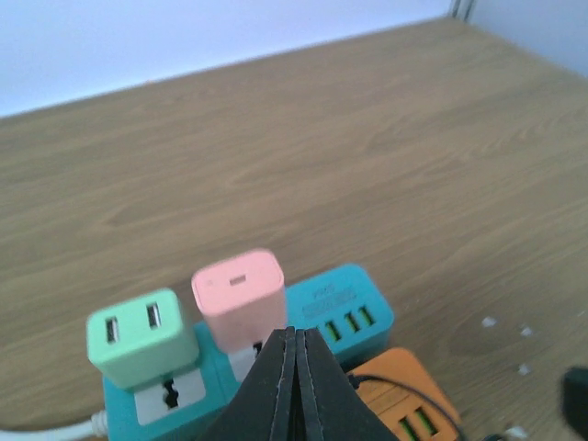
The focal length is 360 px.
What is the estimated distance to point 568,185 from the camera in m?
0.316

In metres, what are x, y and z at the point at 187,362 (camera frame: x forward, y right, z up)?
(0.174, -0.051, -0.067)

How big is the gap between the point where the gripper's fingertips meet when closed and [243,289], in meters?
0.077

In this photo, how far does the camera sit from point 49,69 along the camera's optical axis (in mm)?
421

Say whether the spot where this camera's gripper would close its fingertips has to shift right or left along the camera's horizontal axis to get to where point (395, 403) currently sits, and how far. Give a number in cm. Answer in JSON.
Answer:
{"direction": "right", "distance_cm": 4.9}

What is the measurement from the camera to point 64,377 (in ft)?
0.709

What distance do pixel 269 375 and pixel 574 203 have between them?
340 mm

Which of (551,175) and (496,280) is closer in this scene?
(496,280)

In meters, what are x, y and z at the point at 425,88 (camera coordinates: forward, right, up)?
(0.431, 0.160, 0.163)

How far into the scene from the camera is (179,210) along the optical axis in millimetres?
306

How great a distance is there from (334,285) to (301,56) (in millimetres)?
386

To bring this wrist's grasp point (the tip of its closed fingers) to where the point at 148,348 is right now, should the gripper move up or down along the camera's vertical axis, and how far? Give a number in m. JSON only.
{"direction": "down", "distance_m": 0.019}

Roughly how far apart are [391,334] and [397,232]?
0.086 metres

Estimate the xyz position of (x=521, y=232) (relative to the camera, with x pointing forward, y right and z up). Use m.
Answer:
(0.281, 0.180, -0.007)

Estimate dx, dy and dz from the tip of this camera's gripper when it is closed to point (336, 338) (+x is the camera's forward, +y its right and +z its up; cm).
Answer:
(10.4, 2.4, -2.9)

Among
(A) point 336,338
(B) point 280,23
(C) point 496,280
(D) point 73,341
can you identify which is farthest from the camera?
(B) point 280,23

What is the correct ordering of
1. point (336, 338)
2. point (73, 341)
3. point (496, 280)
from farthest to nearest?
point (496, 280) → point (73, 341) → point (336, 338)

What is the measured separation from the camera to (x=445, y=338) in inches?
8.92

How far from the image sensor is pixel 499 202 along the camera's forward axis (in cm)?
30.3

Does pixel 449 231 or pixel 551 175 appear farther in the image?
pixel 551 175

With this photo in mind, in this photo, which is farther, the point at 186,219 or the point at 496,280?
the point at 186,219

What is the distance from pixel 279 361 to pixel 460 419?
6.88 inches

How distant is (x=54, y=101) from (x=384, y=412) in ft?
1.639

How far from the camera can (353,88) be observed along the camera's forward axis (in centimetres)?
43.3

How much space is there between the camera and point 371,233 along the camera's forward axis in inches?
11.20

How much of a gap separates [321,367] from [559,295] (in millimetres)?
251

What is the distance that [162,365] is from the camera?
0.547 ft
